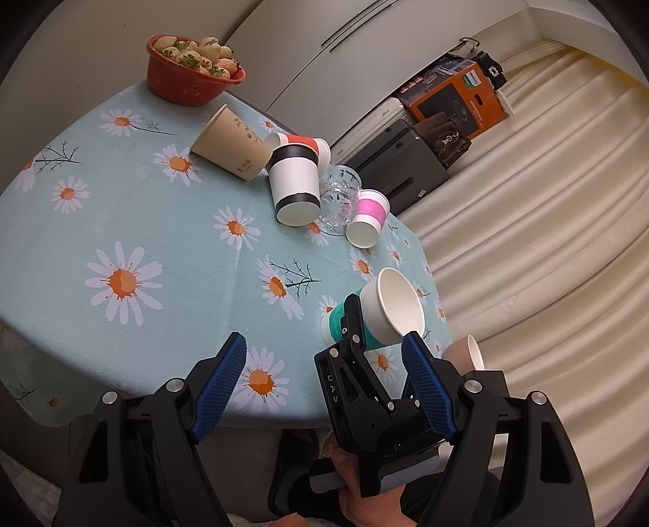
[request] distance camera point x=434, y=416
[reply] roughly 7.3 cm
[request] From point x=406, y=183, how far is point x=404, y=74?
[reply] roughly 75.8 cm
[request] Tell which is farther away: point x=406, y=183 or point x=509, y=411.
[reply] point x=406, y=183
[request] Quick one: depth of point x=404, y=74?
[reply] roughly 114.7 cm
